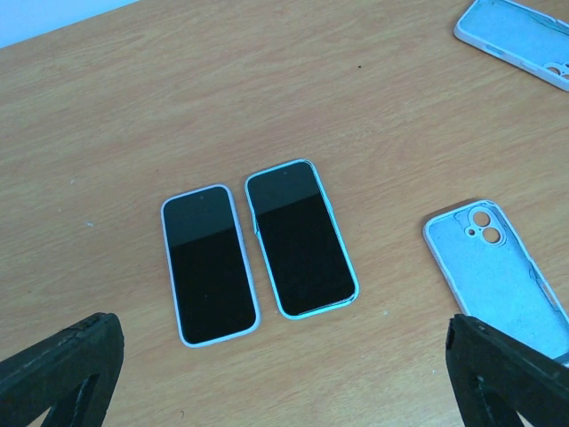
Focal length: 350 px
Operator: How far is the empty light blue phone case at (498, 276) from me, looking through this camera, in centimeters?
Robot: Close to 31.6 centimeters.
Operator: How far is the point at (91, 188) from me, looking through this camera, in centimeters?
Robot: Close to 38.9 centimeters.
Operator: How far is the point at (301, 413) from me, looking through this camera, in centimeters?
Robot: Close to 29.4 centimeters.
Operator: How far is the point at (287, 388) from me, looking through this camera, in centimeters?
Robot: Close to 30.2 centimeters.
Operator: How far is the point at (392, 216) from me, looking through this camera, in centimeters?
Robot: Close to 34.5 centimeters.
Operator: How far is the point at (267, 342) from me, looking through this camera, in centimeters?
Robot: Close to 31.6 centimeters.
